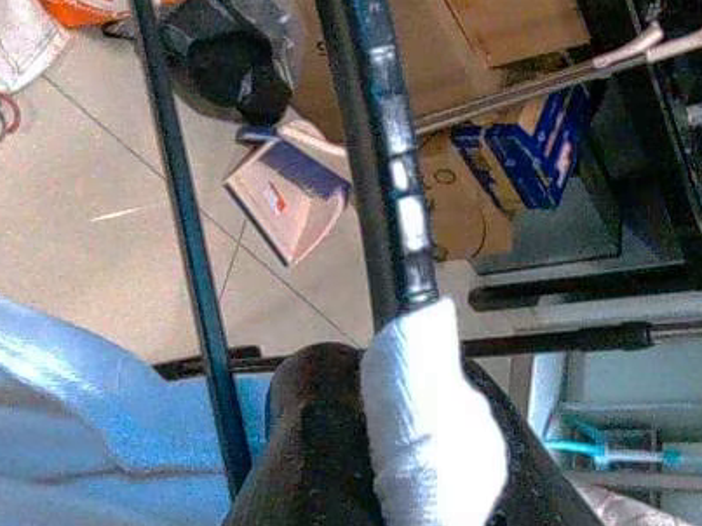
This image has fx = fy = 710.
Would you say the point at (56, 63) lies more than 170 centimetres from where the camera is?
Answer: No.
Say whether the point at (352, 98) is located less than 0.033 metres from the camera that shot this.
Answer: No.
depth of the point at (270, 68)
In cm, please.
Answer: 126.4
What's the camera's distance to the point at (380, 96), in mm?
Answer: 64
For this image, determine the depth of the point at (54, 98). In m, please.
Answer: 1.018
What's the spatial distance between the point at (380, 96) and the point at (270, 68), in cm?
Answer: 125.3
